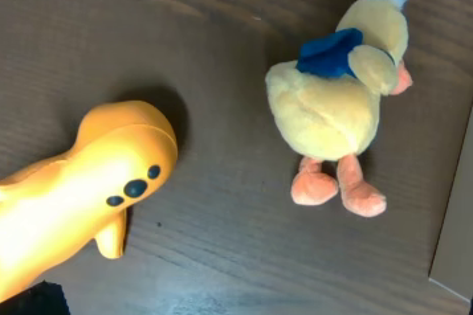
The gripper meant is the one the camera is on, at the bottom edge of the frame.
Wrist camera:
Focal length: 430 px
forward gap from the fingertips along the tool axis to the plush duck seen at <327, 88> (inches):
7.0
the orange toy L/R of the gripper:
left
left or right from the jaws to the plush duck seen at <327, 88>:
right
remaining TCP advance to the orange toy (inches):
5.4
